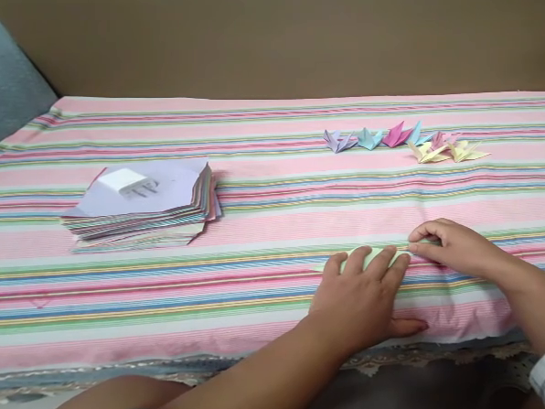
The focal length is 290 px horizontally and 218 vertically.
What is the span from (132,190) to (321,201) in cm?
24.1

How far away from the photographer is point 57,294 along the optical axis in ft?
1.43

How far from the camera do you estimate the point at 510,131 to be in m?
0.46

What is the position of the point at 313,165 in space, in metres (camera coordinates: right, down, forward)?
(0.072, -0.092, 0.511)

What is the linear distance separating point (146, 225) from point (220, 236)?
0.285ft

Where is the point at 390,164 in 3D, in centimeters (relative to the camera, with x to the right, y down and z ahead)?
(20.4, -9.3, 47.6)

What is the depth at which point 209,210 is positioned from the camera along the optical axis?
17.41 inches

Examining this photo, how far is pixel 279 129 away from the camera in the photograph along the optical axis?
1.963ft

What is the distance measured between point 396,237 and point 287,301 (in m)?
0.17

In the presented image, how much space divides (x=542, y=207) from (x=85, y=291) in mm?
604

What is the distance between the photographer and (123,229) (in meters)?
0.44

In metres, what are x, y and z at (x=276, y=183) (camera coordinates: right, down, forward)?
(0.009, -0.046, 0.490)

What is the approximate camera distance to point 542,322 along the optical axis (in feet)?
0.71

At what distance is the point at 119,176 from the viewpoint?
45.1 cm

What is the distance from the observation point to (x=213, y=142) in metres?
0.63

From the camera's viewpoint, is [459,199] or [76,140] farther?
[76,140]

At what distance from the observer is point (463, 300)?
0.31 metres

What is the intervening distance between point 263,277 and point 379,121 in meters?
0.40

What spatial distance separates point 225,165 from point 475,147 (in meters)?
0.45
